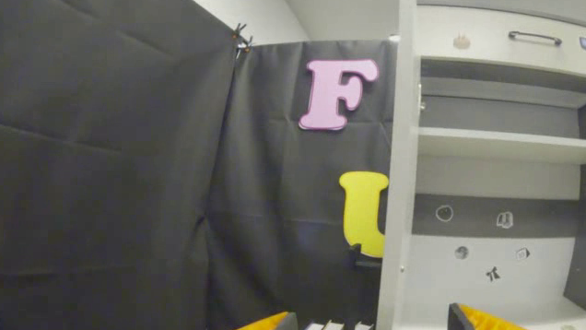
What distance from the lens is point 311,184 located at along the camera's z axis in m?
0.880

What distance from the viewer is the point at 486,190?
0.557 meters

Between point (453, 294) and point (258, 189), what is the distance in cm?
66.7

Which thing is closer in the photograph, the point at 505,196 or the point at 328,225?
the point at 505,196

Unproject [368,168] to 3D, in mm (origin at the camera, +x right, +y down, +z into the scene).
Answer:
(214, 11, 824)

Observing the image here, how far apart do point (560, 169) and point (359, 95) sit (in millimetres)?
625

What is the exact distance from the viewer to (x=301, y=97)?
3.045 feet

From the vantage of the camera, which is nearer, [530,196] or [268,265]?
[530,196]

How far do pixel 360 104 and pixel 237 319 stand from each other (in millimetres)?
953

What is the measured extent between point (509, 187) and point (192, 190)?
3.131 ft

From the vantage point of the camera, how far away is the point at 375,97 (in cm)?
84.2

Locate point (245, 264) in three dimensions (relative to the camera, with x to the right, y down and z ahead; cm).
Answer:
(-17.5, 37.1, 93.7)

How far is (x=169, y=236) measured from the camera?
2.893ft

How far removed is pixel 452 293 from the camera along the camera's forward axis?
55.8 cm

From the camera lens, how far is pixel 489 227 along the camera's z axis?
0.545 m

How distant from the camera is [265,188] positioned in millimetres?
934

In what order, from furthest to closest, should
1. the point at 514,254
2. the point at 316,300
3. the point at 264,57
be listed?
the point at 264,57
the point at 316,300
the point at 514,254
